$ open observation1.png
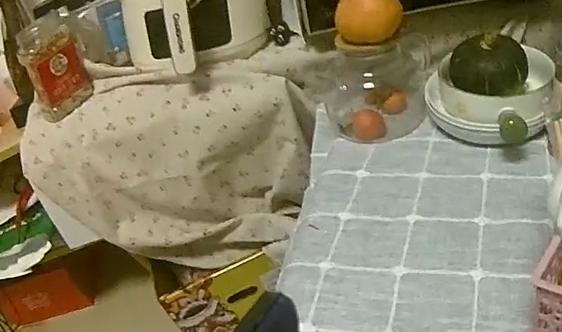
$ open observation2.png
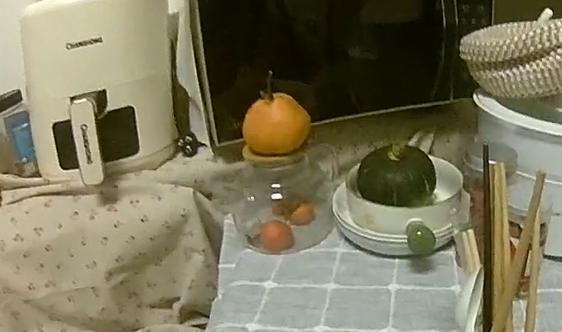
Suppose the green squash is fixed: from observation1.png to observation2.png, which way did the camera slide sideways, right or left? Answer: right
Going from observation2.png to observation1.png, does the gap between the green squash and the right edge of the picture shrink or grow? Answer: shrink
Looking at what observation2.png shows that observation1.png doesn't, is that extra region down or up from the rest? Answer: up
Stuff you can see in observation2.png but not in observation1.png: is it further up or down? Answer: up
